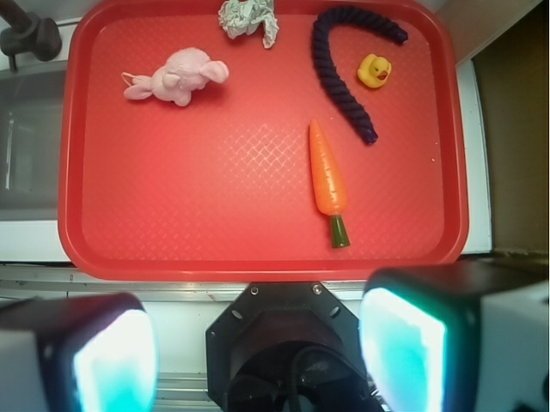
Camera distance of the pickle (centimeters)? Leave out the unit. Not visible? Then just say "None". None
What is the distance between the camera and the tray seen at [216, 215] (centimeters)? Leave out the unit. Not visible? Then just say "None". 28.6
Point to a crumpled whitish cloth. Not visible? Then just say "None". [249, 16]
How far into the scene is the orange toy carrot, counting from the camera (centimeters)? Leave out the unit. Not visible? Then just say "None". 26.9
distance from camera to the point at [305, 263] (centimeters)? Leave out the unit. 28.2
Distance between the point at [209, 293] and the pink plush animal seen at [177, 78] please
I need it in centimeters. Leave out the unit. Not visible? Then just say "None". 21.0
